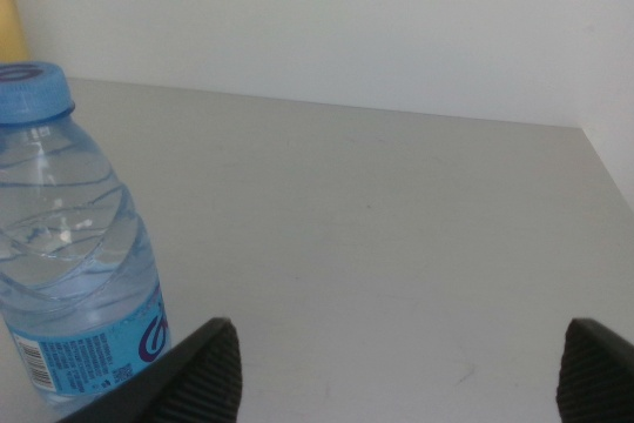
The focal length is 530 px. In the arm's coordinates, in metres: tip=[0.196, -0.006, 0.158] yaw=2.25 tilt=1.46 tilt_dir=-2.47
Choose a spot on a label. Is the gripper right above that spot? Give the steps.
Label: at (79, 364)
Where the gripper would land: below the picture
Error right in the picture ≈ -0.127 m
Error up in the picture ≈ 0.080 m
Picture right, in the arm's axes = (cos(yaw), sin(yaw)) = (cos(2.25), sin(2.25)) = (-0.628, 0.778)
Picture up, in the arm's axes = (-sin(yaw), cos(yaw)) = (-0.778, -0.628)
Move = error right · picture right + error up · picture up = -0.127 · (-0.628, 0.778) + 0.080 · (-0.778, -0.628) = (0.018, -0.149) m
New position = tip + move = (0.196, -0.006) + (0.018, -0.149) = (0.214, -0.155) m
Length of the move = √(0.018² + (-0.149)²) = 0.150 m
Lined up (within 0.02 m)? 0.150 ≥ 0.02, so no
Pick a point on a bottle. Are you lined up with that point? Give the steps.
Bottle: at (82, 306)
Where the gripper would land: below the picture
Error right in the picture ≈ -0.120 m
Error up in the picture ≈ 0.081 m
Picture right, in the arm's axes = (cos(yaw), sin(yaw)) = (cos(2.25), sin(2.25)) = (-0.628, 0.778)
Picture up, in the arm's axes = (-sin(yaw), cos(yaw)) = (-0.778, -0.628)
Move = error right · picture right + error up · picture up = -0.120 · (-0.628, 0.778) + 0.081 · (-0.778, -0.628) = (0.012, -0.144) m
New position = tip + move = (0.196, -0.006) + (0.012, -0.144) = (0.208, -0.150) m
Length of the move = √(0.012² + (-0.144)²) = 0.144 m
Lined up (within 0.02 m)? 0.144 ≥ 0.02, so no
